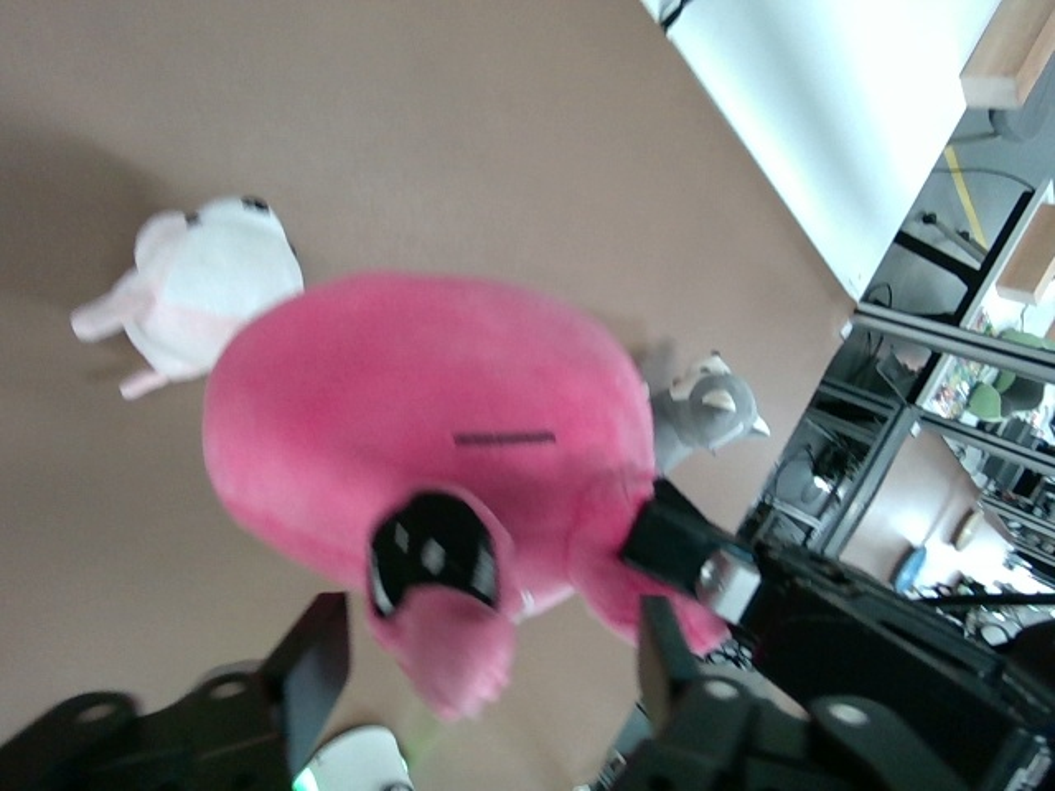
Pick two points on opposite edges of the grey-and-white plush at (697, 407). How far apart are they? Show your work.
Physical size ≈ 10.7 cm
Edges: (684, 372), (713, 448)
Size in the image = √((713 - 684)² + (448 - 372)²) = 81 px
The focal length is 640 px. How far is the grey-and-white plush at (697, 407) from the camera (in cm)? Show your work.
Distance from the camera = focal length × physical size / size in the image = 640 × 10.7 / 81 = 84.5 cm
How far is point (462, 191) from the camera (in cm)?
62.7
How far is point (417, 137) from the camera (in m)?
0.58
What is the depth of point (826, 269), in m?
1.11
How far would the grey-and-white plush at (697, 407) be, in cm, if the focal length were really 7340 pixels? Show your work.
Distance from the camera = focal length × physical size / size in the image = 7340 × 10.7 / 81 = 969.6 cm
